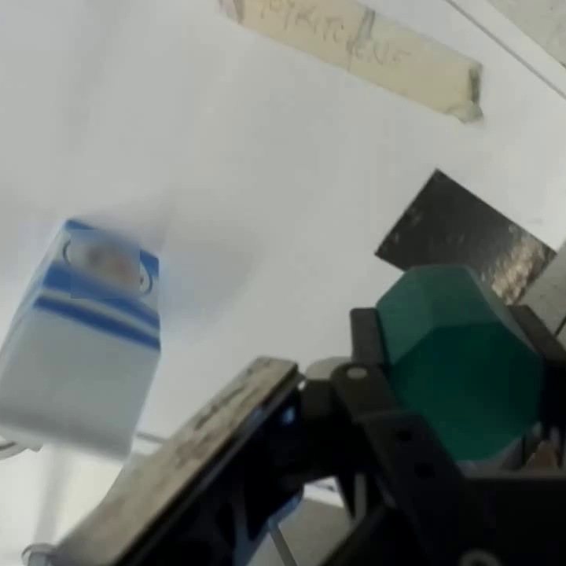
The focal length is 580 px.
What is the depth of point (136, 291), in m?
0.203
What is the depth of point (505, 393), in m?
0.137
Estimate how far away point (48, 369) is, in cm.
15.6
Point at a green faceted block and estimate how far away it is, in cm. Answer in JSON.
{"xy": [463, 378], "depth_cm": 13.6}
